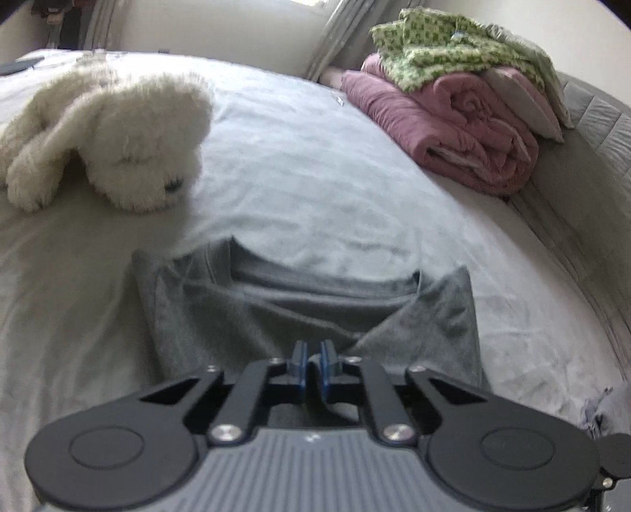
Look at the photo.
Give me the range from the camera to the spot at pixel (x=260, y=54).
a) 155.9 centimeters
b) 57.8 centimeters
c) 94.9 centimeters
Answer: a
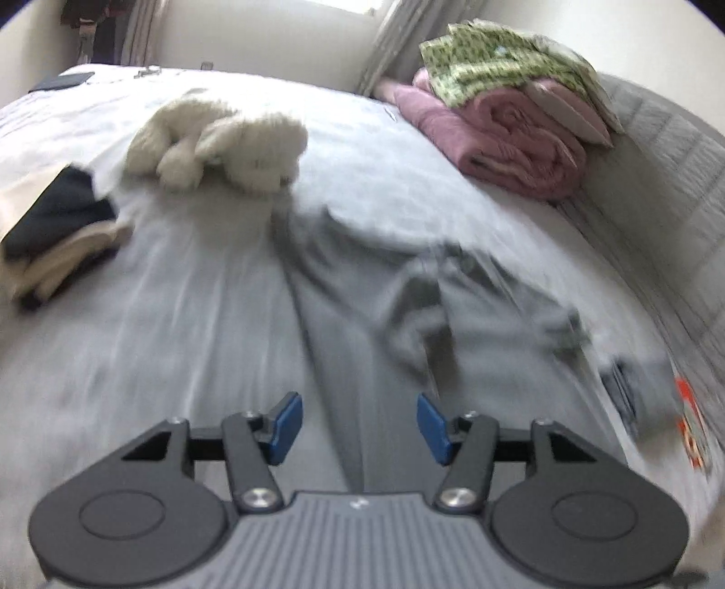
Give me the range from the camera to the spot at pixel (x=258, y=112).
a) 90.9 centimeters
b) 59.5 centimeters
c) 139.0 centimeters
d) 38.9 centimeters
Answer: d
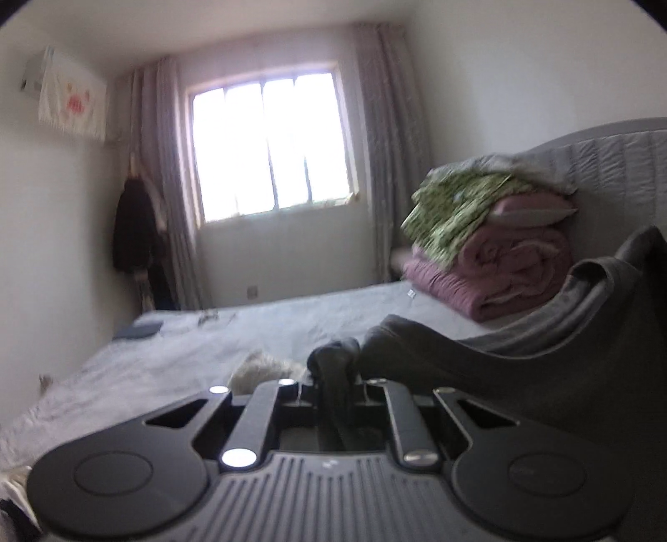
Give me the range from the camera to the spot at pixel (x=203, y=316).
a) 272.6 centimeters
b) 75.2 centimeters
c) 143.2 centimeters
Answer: c
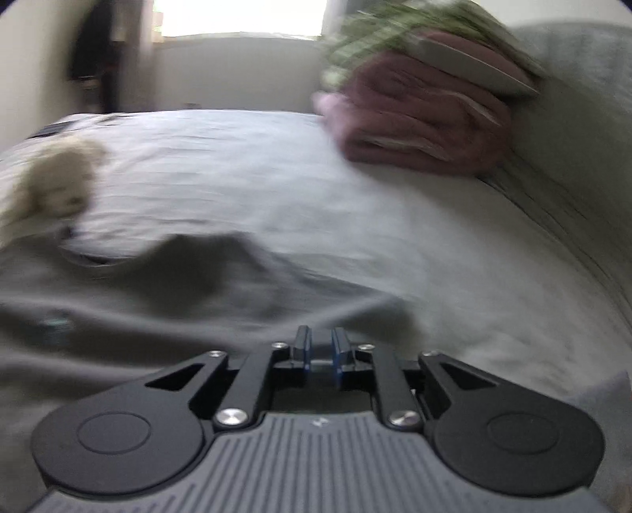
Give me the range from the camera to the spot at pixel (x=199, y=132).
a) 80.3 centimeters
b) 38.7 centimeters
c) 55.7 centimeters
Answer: a
